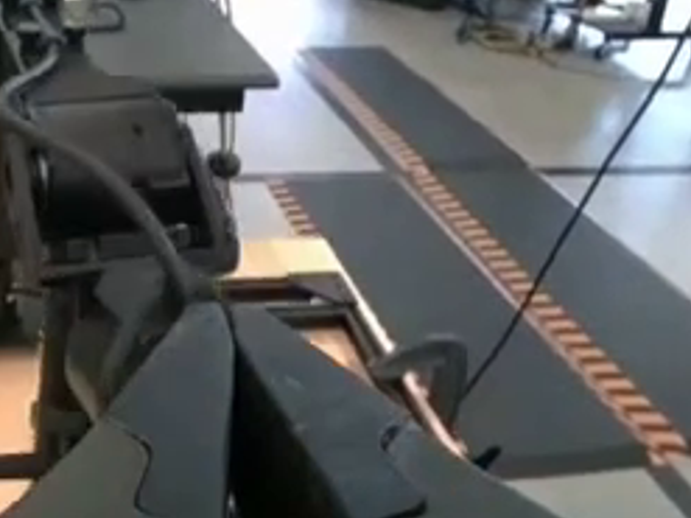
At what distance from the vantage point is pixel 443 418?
911mm

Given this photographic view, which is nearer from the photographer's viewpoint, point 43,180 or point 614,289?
point 43,180

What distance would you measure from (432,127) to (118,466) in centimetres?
391.6

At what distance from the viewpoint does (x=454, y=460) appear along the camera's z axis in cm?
7.2

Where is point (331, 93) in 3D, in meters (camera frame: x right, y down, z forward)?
(-0.075, -0.740, 4.104)

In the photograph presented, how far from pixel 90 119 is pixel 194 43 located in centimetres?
98.4

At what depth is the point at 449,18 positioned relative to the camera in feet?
18.049

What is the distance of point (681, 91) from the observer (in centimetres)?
478.0

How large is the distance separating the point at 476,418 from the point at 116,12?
4.502 ft

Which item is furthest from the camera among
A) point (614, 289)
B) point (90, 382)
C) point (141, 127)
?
point (614, 289)

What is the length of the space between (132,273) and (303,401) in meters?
0.264

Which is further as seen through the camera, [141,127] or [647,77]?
[647,77]

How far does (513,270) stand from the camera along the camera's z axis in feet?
9.660

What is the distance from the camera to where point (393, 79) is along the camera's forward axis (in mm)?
4406

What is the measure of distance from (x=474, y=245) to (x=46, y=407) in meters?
2.732

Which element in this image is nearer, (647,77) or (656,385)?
(656,385)

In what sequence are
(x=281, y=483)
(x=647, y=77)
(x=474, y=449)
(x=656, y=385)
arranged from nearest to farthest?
(x=281, y=483)
(x=474, y=449)
(x=656, y=385)
(x=647, y=77)

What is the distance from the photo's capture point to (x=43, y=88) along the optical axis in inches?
14.98

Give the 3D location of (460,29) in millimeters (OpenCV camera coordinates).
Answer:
(611, -1281, 5205)

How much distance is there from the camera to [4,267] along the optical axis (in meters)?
0.825

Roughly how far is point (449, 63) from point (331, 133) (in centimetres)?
127.2

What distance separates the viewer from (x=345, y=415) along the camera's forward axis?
78mm

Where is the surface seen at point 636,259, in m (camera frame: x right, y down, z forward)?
(0.897, -0.010, 3.166)
